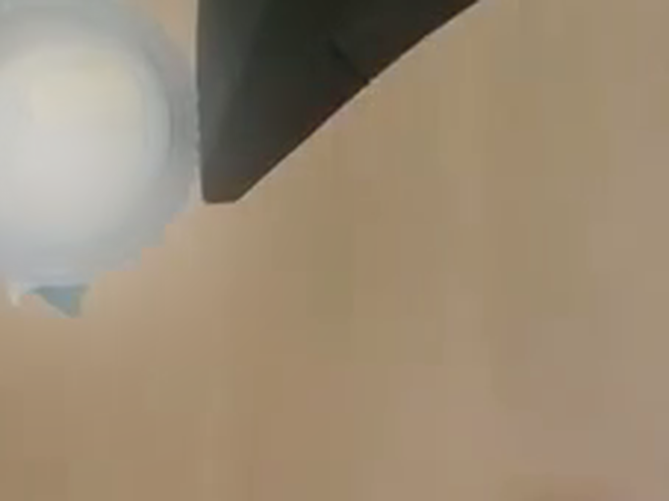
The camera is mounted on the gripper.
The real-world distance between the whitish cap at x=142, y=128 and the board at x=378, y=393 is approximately 125 millimeters.
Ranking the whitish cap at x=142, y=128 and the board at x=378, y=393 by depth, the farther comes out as the board.
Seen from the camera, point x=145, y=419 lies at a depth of 212 millimeters.
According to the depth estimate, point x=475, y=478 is 212 millimeters from the camera.
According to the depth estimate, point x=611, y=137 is 225 millimeters from the camera.
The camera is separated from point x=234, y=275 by 218 millimeters.
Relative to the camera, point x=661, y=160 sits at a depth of 224 millimeters.
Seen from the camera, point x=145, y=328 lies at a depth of 216 millimeters.
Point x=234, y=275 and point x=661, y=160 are 93 millimeters apart.
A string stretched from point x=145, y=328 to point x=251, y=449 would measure 36 millimeters.
